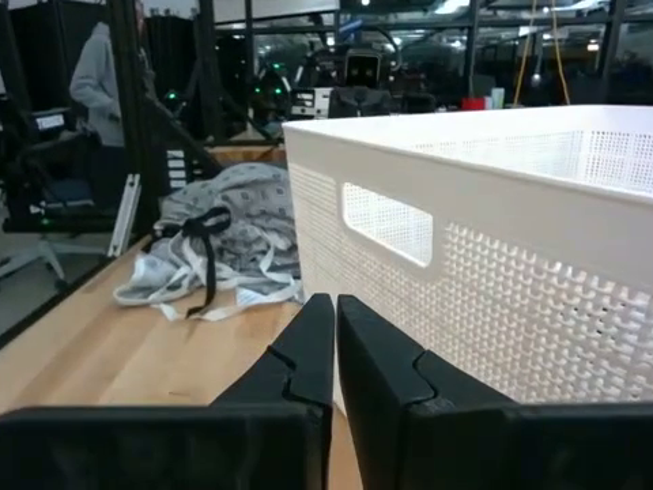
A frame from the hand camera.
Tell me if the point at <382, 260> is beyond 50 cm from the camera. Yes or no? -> no
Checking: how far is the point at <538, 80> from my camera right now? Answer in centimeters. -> That's 444.1 cm.
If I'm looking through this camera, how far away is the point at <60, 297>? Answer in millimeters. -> Depth: 545 mm.
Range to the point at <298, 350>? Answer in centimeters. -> It's roughly 7.6 cm from the lens.
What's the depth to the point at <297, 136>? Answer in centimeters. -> The camera is 29.9 cm from the point at <297, 136>.
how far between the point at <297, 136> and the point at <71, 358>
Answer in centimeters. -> Around 31.7 cm, point to point.
